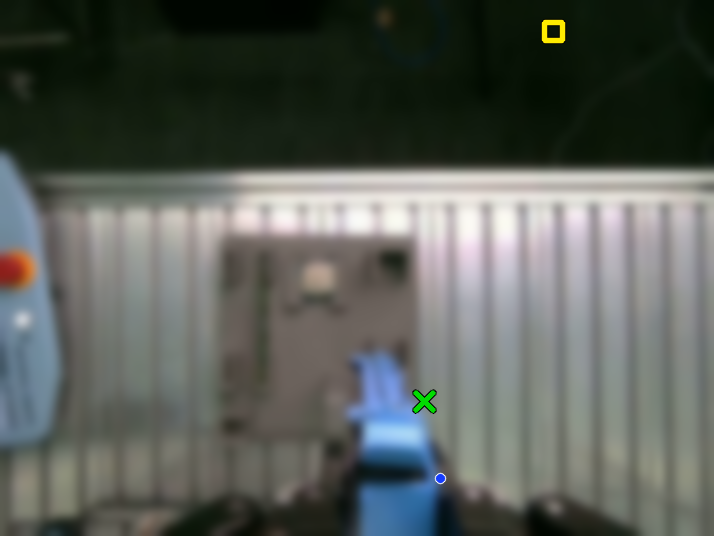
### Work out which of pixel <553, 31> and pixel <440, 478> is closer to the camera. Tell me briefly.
Pixel <440, 478>.

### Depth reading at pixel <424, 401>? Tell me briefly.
47.4 cm or so.

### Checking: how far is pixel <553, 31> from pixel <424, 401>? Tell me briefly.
They're about 132.8 cm apart.

